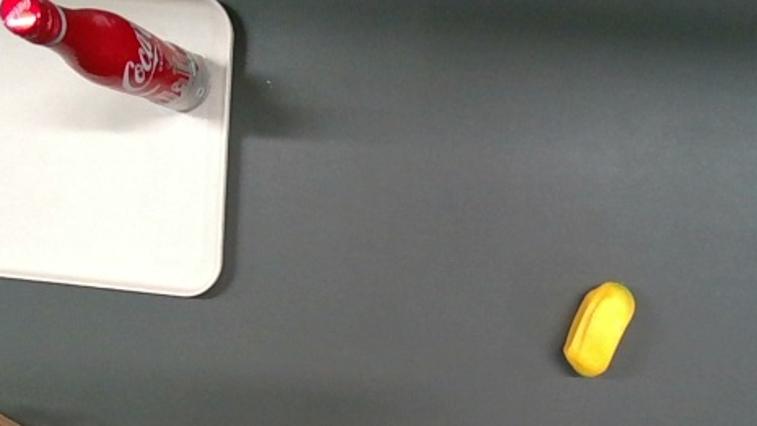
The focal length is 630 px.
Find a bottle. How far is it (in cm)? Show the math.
Pixel: (100, 43)
Edge pixels: (88, 78), (120, 16)
Apparent span = sqrt((120 - 88)**2 + (78 - 16)**2) = 70 px
True span ~ 5.0 cm
Distance from the camera = focal length * true span / apparent span = 630 * 5.0 / 70 = 45.0 cm
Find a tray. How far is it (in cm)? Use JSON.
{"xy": [70, 181], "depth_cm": 57.3}
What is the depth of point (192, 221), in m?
0.570
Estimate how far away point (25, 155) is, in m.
0.572
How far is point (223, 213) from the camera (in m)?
0.568
